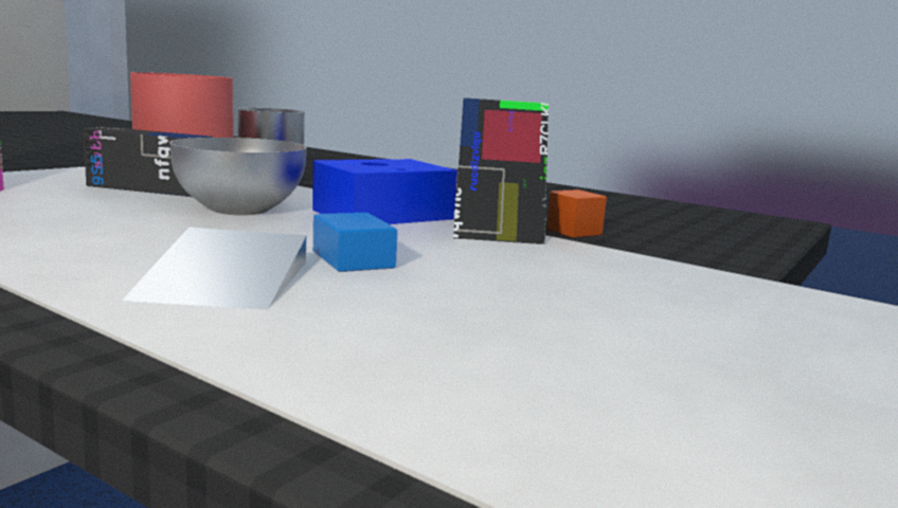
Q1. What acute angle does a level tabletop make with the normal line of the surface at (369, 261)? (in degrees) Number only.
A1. 0

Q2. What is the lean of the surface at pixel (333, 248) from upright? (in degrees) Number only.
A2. 0

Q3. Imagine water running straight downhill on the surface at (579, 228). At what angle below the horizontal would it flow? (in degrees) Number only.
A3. 89

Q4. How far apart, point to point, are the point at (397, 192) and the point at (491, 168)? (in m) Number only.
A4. 0.07

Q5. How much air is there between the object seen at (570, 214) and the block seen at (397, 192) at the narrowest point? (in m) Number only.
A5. 0.07

